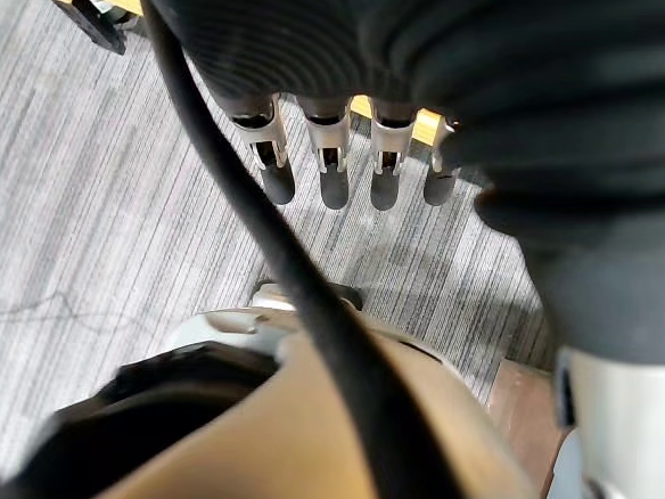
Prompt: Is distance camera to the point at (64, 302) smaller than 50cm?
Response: no

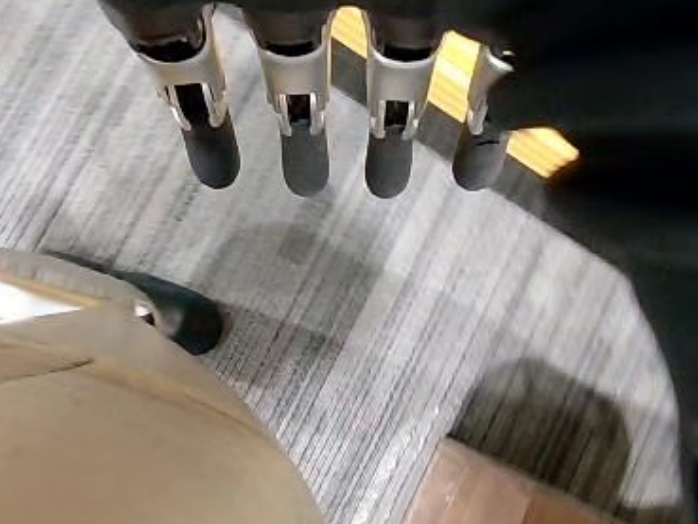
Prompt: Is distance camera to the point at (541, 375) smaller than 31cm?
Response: no

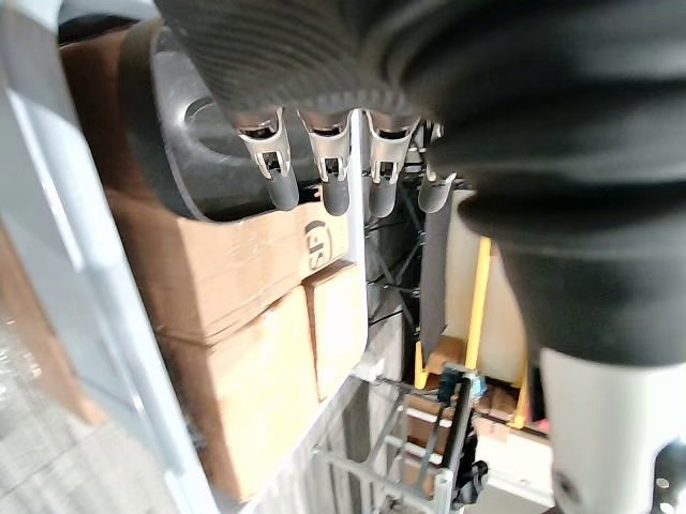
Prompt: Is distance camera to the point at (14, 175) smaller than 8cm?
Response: no

